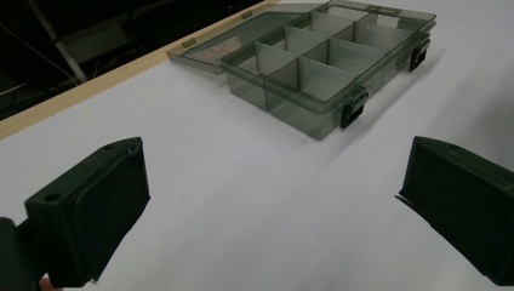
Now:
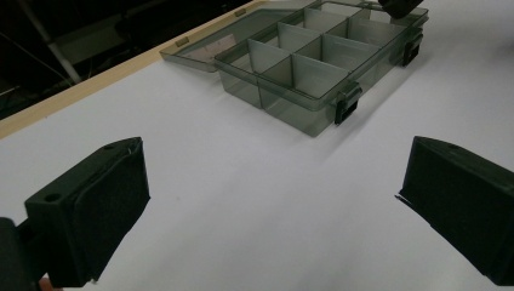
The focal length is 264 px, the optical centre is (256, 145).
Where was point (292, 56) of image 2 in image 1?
[299, 59]
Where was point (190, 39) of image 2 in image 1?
[197, 40]
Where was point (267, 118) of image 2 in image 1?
[272, 120]
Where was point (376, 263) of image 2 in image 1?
[380, 269]
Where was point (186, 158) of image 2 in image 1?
[191, 159]
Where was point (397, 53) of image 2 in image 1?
[403, 58]
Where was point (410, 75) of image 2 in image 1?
[416, 81]
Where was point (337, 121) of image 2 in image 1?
[343, 125]
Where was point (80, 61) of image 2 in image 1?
[86, 60]
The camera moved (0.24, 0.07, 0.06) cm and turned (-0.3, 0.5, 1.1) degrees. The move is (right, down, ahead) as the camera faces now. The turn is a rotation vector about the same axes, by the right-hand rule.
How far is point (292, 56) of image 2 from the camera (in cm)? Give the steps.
In image 1: (299, 59)
Lens distortion: small
Corrected for the turn = (299, 59) rotated by (0.3, -0.5, -1.1) degrees = (295, 57)
Shift in x = 295 − 292 = 3 px, too small to triangulate
Depth by eye ≈ 25.2 cm
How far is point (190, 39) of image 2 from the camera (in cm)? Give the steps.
In image 1: (197, 40)
Lens distortion: small
Corrected for the turn = (197, 40) rotated by (0.3, -0.5, -1.1) degrees = (192, 39)
Shift in x = 192 − 190 = 2 px, too small to triangulate
Depth by eye ≈ 39.1 cm
